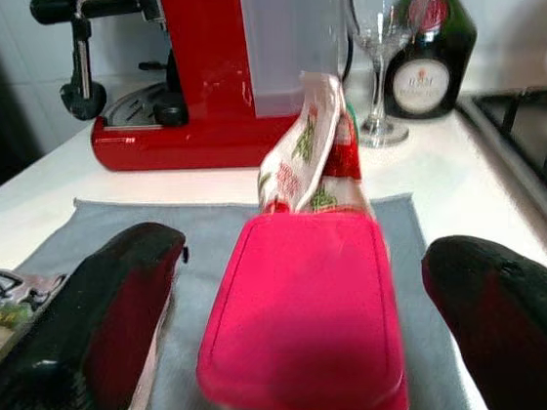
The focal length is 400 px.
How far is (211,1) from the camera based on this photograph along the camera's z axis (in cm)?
31.3

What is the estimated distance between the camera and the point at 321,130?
0.638 feet

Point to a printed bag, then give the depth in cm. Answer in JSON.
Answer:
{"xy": [313, 144], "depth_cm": 20.6}

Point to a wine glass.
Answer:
(375, 38)

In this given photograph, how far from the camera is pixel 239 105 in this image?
35.6cm

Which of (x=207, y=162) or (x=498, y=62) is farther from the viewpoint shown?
(x=498, y=62)

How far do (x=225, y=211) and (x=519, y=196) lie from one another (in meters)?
0.224

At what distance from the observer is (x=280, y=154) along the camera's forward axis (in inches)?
9.62

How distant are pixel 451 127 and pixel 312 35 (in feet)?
0.625

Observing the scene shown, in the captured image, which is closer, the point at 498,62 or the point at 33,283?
the point at 33,283

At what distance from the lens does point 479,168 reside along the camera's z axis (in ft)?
1.116

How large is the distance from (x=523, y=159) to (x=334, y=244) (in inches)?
9.94

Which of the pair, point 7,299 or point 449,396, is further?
point 7,299

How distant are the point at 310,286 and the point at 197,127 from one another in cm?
27.4

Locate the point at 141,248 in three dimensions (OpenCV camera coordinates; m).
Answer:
(-0.028, 0.009, 0.083)

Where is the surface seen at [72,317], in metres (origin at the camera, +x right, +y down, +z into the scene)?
(-0.031, 0.018, 0.061)

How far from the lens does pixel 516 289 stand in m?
0.069

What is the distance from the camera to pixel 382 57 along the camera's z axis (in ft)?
1.244

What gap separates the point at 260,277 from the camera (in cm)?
14.0

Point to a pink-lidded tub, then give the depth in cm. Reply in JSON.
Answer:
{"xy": [300, 320], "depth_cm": 12.2}
